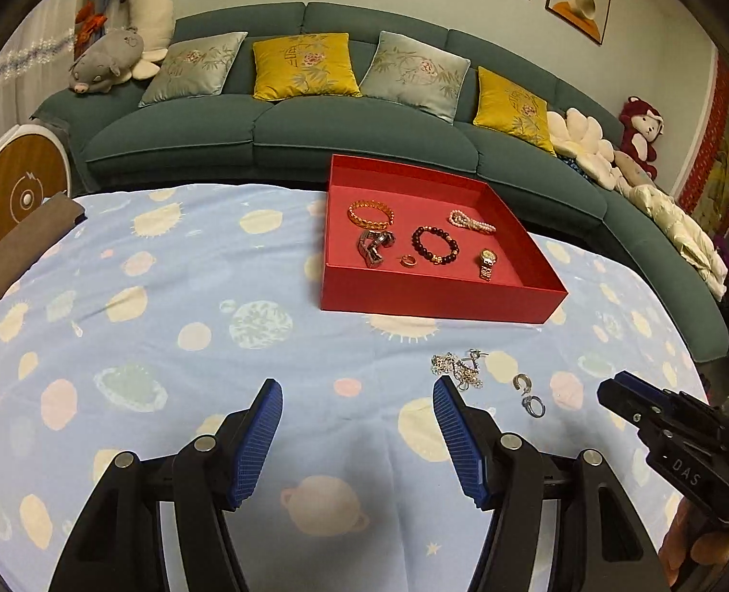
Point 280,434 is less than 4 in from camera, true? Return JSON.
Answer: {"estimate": false}
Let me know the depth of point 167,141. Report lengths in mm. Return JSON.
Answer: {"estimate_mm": 695}
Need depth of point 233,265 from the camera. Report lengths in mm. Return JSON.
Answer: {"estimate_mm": 266}
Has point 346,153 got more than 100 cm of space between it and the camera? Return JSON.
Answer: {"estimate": false}
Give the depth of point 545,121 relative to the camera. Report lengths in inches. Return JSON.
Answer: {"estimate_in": 42.0}
